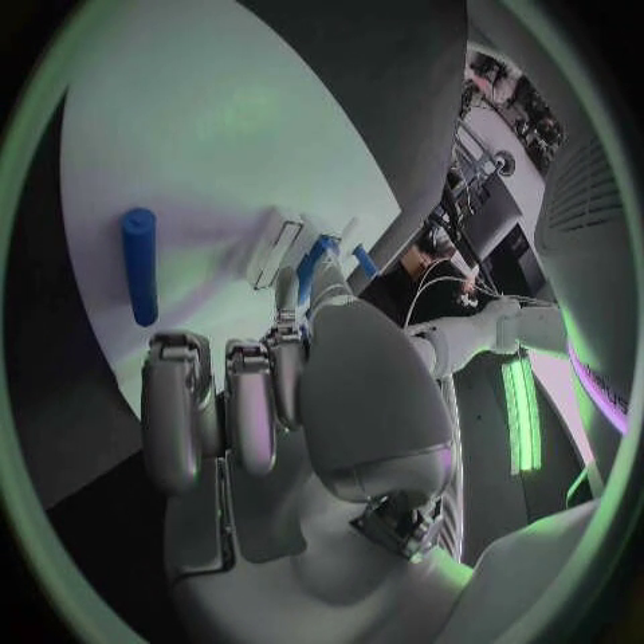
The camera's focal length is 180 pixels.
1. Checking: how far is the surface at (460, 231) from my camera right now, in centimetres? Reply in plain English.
Measured from the camera, the surface at (460, 231) is 57.9 cm away.
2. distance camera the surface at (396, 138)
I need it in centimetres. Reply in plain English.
The surface at (396, 138) sits 12.9 cm from the camera.
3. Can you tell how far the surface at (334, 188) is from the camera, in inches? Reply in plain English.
Relative to the camera, the surface at (334, 188) sits at a depth of 5.2 in.
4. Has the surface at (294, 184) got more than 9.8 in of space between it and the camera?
no
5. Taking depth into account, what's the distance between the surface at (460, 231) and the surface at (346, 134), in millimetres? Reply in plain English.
The surface at (460, 231) and the surface at (346, 134) are 782 mm apart.
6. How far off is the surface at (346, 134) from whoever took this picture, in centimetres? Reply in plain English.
The distance from the camera to the surface at (346, 134) is 9.7 cm.
